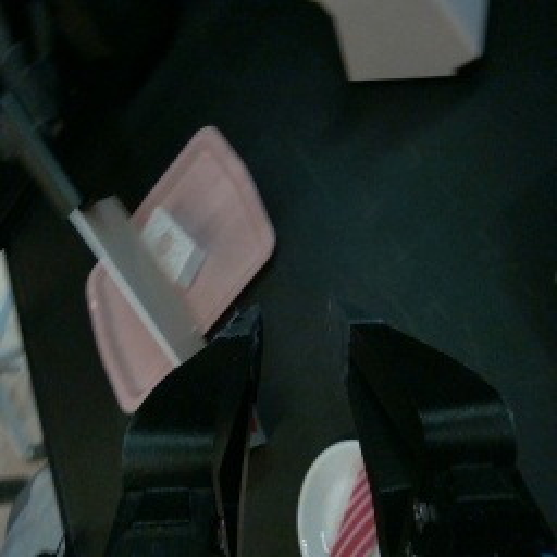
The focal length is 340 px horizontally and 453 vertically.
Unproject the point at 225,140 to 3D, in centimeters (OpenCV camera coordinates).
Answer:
(-6.0, -11.1, 37.0)

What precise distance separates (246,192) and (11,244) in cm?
45.0

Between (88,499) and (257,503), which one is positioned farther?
(88,499)

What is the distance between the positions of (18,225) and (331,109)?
524mm

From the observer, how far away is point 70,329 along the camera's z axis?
439mm

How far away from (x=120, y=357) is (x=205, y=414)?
1.154 feet

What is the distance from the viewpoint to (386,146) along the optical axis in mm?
291

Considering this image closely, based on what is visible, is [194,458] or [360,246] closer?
[194,458]

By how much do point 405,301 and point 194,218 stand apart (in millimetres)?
224

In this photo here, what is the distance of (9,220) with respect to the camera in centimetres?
53.2

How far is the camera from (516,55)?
10.31 inches

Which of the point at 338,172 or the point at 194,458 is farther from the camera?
the point at 338,172

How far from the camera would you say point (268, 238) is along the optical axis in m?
0.315

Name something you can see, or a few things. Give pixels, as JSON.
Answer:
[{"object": "blade", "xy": [142, 273]}]

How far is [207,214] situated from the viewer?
357 millimetres

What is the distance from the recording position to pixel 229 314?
32.2cm

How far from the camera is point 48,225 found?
51.6cm

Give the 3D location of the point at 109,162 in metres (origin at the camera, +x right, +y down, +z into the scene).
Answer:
(-0.226, -0.114, 0.451)
